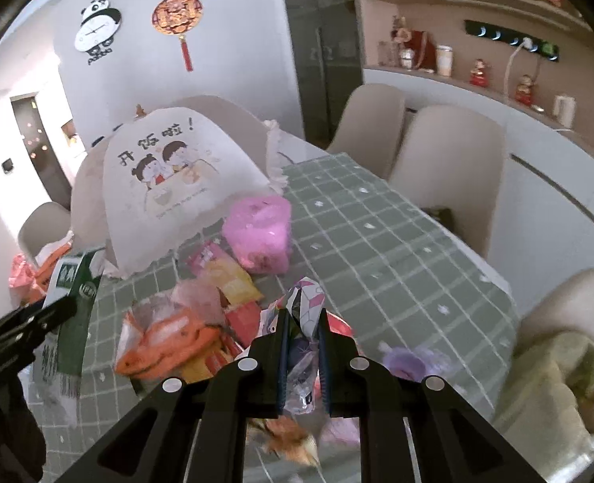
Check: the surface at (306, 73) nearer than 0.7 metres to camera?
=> No.
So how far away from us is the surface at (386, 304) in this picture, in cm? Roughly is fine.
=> 29 centimetres.
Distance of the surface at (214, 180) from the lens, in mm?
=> 464 millimetres.
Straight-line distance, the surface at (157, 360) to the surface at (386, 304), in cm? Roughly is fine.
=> 28 centimetres.
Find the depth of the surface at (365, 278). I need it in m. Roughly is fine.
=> 0.33 metres.
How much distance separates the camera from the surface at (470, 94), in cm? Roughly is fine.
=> 65 centimetres.
